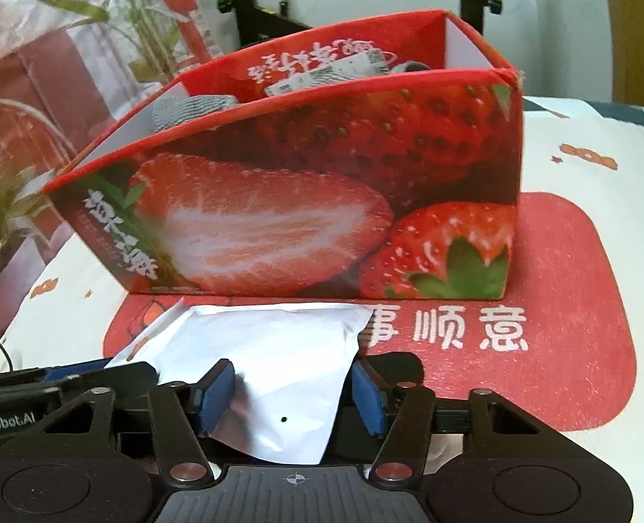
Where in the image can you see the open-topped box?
(308, 194)

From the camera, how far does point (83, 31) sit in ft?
1.33

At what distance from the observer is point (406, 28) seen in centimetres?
26.4

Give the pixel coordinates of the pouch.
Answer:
[270, 335]

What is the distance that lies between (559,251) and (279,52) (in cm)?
30.5

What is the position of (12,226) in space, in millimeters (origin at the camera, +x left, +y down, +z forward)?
(429, -60, 346)

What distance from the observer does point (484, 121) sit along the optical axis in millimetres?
112

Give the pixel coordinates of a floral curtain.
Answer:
(3, 100)

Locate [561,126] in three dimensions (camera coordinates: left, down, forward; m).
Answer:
(-0.260, -0.149, 0.292)

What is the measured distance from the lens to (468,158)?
0.414 feet

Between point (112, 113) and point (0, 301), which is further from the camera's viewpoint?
point (112, 113)

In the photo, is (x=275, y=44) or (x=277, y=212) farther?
(x=275, y=44)

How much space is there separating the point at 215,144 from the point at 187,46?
71.2cm

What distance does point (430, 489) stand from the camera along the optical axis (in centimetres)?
4.9

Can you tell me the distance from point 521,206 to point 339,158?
16.7cm

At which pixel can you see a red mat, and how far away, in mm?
(565, 357), 145 mm

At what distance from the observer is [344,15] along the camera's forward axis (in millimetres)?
933

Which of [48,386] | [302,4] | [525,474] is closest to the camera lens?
[525,474]

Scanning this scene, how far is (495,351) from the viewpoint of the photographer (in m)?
0.16

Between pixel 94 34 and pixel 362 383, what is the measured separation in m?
0.69

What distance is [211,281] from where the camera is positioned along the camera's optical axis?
0.23m
